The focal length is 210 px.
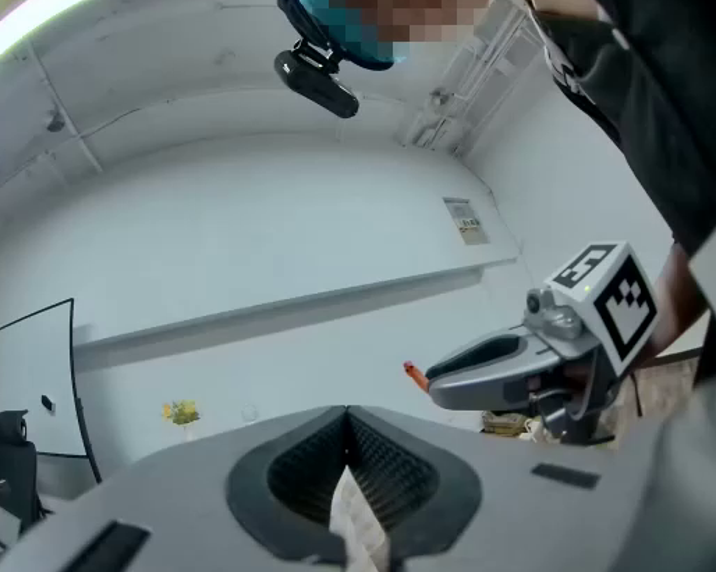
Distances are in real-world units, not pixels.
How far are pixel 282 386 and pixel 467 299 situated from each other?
1611 mm

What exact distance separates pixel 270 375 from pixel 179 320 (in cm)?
61.1

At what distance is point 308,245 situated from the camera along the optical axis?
130.3cm

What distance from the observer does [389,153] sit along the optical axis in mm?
1926

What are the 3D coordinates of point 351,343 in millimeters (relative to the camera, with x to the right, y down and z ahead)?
(-38, 367, 1311)

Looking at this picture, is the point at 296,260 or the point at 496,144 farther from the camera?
the point at 496,144

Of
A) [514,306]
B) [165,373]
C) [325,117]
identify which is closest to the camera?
[165,373]

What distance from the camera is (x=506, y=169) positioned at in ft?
6.618

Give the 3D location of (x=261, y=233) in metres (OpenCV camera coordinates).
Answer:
(-0.605, -0.342, 1.230)

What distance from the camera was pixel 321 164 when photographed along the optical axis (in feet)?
5.202

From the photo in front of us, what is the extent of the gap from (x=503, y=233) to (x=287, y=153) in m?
2.345

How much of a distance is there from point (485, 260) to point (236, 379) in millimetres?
2213

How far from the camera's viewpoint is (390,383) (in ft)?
4.268

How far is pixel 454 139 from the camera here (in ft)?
7.334

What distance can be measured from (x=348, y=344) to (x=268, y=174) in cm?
136.3

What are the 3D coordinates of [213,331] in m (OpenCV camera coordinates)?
(-0.860, 0.268, 1.073)

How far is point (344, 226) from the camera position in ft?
4.730

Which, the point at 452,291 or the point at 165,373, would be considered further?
the point at 452,291

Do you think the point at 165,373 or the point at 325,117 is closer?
the point at 165,373

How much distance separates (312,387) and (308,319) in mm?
421

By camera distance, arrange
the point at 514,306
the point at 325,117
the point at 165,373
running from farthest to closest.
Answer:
the point at 514,306, the point at 325,117, the point at 165,373

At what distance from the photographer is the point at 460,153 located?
2401mm

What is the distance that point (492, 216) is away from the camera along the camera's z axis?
2.166 m
